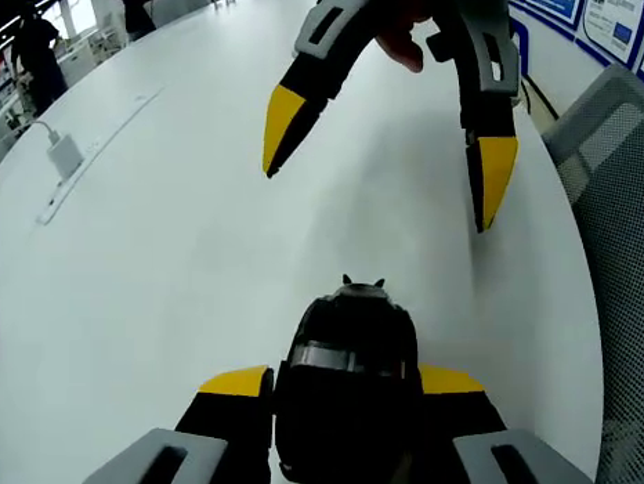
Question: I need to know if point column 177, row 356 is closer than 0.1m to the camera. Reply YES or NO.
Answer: NO.

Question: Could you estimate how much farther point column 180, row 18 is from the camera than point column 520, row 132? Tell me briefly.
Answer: Depth difference is 0.630m.

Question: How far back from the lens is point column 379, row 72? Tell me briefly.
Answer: Maybe 0.368m.

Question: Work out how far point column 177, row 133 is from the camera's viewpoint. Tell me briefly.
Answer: Close to 0.309m.

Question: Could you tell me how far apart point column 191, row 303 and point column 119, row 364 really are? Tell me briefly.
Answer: Somewhere around 0.077m.

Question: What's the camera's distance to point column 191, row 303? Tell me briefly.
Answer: Around 0.188m.

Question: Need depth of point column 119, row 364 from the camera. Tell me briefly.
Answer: The depth is 0.161m.

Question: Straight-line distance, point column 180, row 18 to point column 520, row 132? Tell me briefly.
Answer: Looks like 1.395m.

